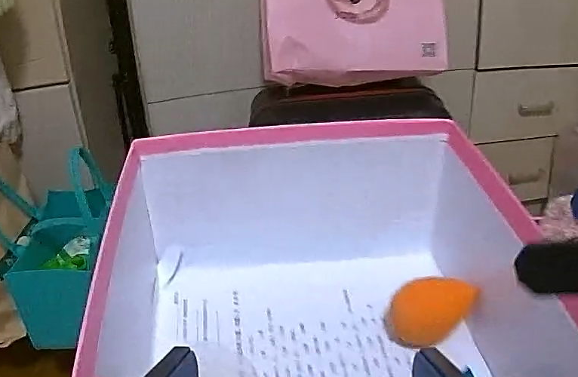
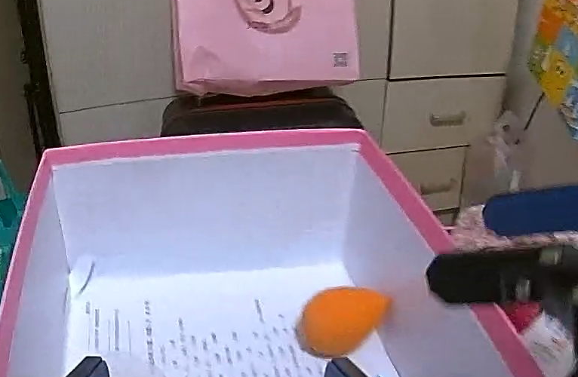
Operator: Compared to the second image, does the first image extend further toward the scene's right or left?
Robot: Left
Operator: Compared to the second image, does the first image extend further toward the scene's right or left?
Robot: Left
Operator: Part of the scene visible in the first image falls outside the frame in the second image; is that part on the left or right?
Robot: Left
